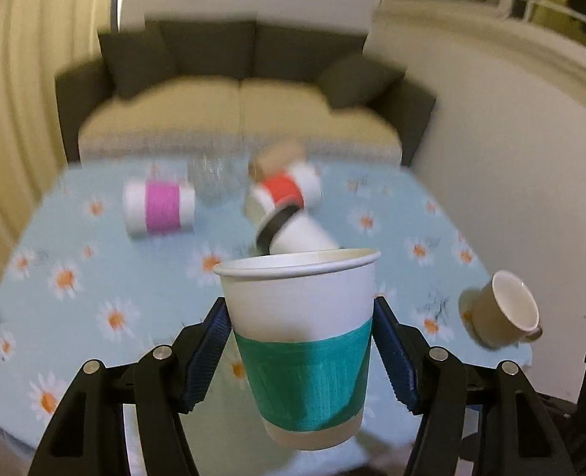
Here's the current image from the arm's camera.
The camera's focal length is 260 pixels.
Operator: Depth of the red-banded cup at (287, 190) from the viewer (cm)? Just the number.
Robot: 33.2
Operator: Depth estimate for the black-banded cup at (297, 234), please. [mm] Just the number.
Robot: 275
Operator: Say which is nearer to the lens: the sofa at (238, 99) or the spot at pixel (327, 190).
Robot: spot at pixel (327, 190)
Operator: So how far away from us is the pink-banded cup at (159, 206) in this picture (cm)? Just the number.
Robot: 28.2
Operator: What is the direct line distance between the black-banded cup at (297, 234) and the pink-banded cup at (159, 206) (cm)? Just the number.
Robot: 16.7
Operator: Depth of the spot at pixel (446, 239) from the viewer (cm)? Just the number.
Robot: 41.7
